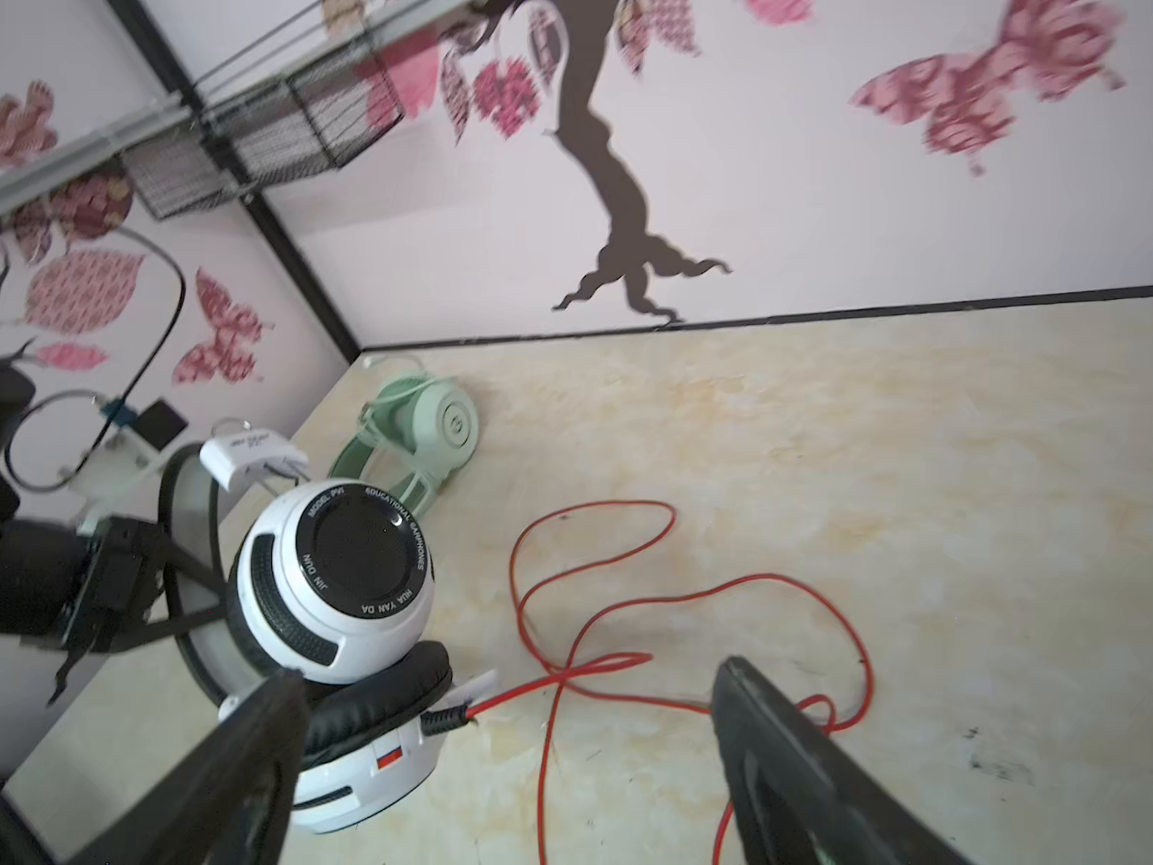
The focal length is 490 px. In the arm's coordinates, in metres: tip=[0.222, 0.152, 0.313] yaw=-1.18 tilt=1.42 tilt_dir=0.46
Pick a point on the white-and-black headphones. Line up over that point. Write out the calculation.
White-and-black headphones: at (337, 576)
Where the gripper would land: below the picture
Error right in the picture ≈ -0.103 m
Error up in the picture ≈ 0.089 m
Picture right, in the arm's axes = (cos(yaw), sin(yaw)) = (cos(-1.18), sin(-1.18)) = (0.381, -0.925)
Picture up, in the arm's axes = (-sin(yaw), cos(yaw)) = (0.925, 0.381)
Move = error right * picture right + error up * picture up = -0.103 * (0.381, -0.925) + 0.089 * (0.925, 0.381) = (0.043, 0.129) m
Goal = tip + move = (0.222, 0.152) + (0.043, 0.129) = (0.265, 0.281) m
Distance to move = sqrt(0.043^2 + 0.129^2) = 0.136 m
Lined up before moving (within 0.02 m)? 0.136 >= 0.02, so no
